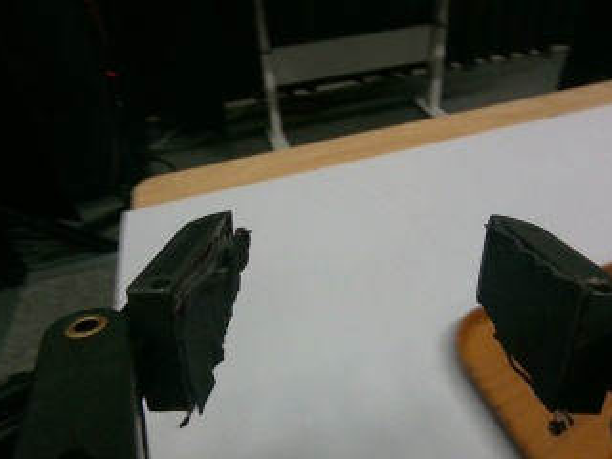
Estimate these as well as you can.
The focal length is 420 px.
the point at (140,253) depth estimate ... 36.6 cm
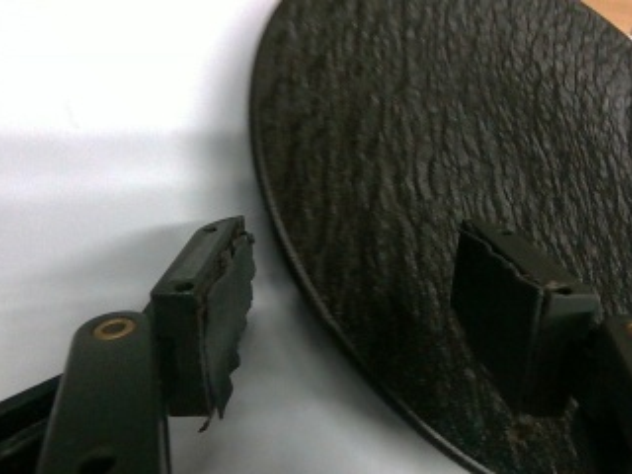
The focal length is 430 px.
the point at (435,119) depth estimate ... 13.9 cm
